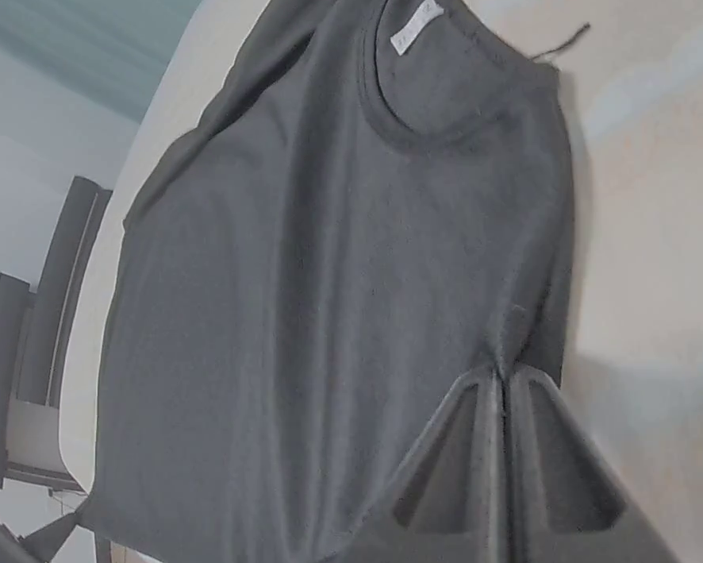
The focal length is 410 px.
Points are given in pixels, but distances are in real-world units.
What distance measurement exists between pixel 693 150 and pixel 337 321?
0.446 ft

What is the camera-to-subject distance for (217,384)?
0.832 feet

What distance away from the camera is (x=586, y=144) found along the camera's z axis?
0.10 meters

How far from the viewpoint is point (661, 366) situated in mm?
76

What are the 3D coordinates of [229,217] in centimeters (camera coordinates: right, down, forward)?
(-8.3, -4.0, 28.7)

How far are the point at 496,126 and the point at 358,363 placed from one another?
0.10m

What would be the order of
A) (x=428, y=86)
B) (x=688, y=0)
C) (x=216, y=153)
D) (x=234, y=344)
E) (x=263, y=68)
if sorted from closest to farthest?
(x=688, y=0), (x=428, y=86), (x=234, y=344), (x=263, y=68), (x=216, y=153)

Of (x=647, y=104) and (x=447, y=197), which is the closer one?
(x=647, y=104)

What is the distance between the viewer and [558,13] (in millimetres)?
112

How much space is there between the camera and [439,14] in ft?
0.53

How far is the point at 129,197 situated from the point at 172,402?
22.63 inches

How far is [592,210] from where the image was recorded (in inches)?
3.71

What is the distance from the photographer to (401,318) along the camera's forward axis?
14.0 centimetres

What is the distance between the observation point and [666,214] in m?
0.08

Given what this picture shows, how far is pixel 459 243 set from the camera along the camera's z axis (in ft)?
0.41

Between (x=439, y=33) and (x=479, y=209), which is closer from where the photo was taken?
(x=479, y=209)

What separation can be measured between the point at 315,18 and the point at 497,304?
9.72 inches

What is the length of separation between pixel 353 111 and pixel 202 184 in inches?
8.25

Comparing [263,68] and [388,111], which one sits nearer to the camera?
[388,111]

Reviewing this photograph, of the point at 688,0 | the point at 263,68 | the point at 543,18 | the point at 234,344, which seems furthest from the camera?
the point at 263,68

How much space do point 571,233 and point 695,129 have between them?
4.3cm

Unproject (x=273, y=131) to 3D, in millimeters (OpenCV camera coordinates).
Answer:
(-56, -96, 270)

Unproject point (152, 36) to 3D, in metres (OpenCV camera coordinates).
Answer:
(-1.083, -1.115, 1.840)
